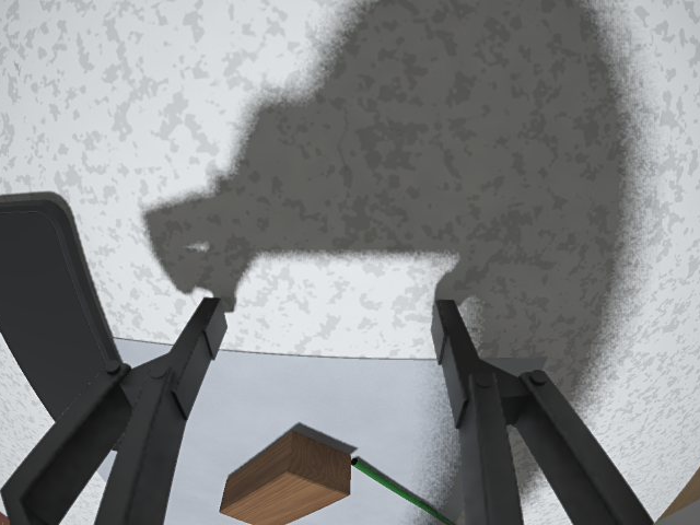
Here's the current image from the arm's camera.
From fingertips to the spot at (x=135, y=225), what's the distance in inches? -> 2.8
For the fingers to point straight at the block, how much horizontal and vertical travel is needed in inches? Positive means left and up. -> (+0.8, -3.2)
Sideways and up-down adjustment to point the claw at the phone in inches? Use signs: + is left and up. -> (+4.7, +0.2)
